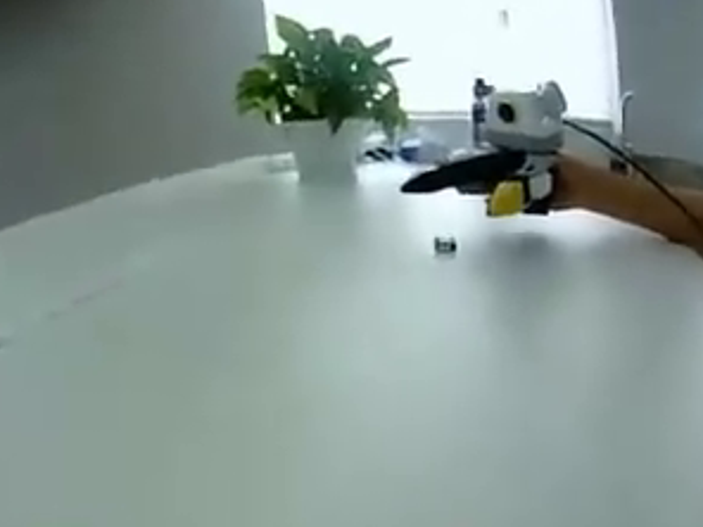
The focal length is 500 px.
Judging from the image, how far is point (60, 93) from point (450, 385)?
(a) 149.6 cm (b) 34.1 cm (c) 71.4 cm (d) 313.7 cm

d

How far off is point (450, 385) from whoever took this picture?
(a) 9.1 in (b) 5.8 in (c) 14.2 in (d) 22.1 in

a

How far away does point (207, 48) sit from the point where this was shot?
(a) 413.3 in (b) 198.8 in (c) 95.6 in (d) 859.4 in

c

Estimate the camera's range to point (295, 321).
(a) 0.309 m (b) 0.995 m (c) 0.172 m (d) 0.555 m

a

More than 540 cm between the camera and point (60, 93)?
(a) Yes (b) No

b

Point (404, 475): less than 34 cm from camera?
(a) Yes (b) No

a

